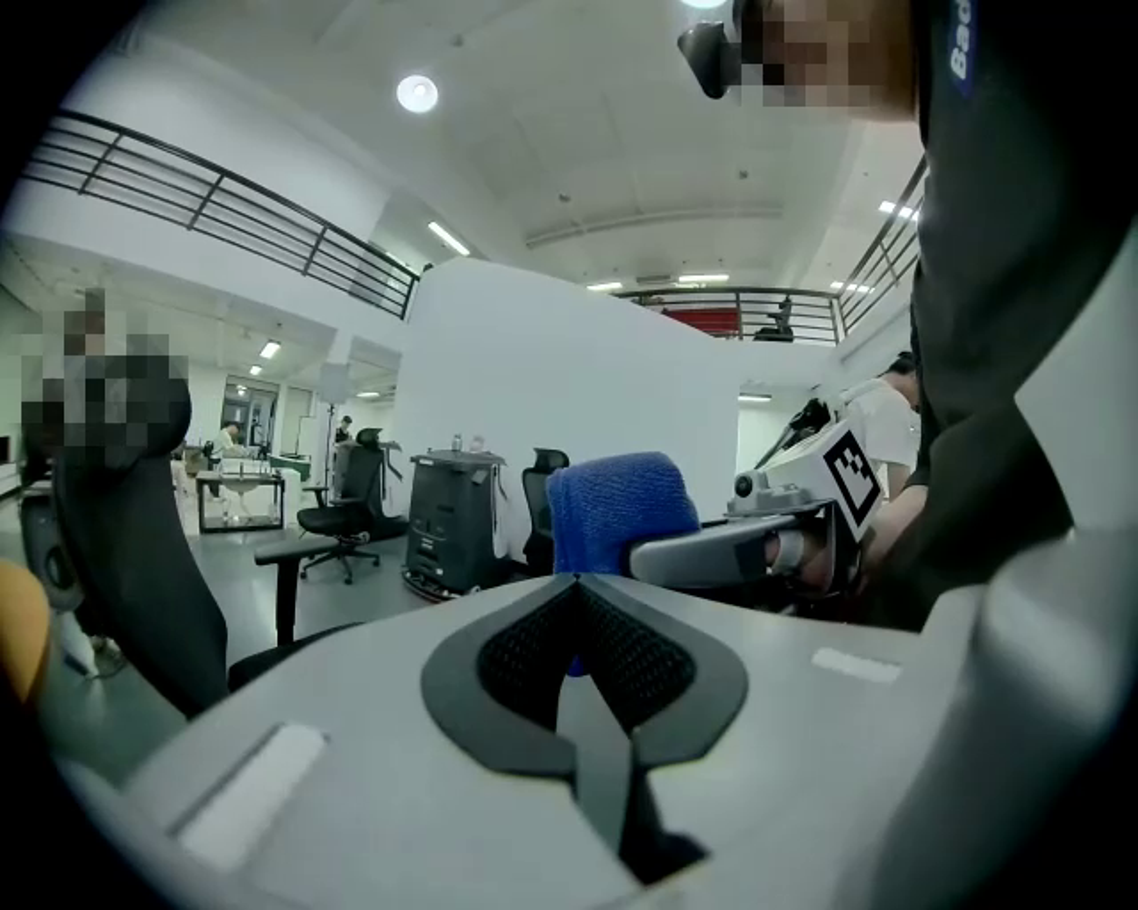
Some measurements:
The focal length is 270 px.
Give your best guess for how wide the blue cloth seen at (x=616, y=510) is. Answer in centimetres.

6.0

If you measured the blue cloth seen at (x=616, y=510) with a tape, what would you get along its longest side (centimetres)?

8.5

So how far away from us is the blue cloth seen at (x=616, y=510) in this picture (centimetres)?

14.4

